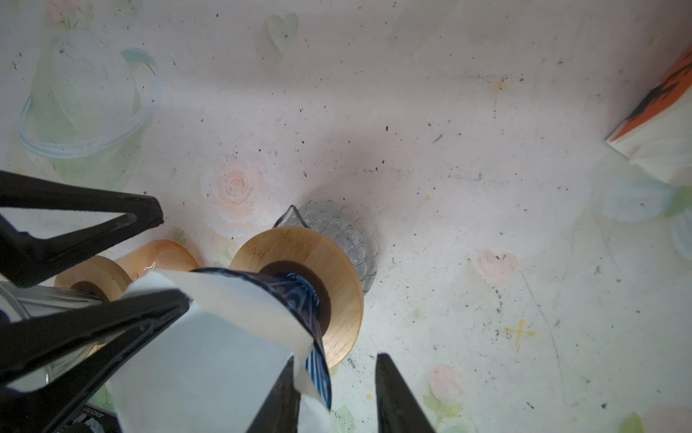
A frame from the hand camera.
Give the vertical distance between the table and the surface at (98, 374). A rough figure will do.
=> Its height is 190 millimeters.
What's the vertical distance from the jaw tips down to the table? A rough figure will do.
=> I'd estimate 169 millimeters.
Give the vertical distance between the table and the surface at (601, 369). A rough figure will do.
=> Its height is 0 millimeters.
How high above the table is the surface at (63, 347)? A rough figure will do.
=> Its height is 200 millimeters.
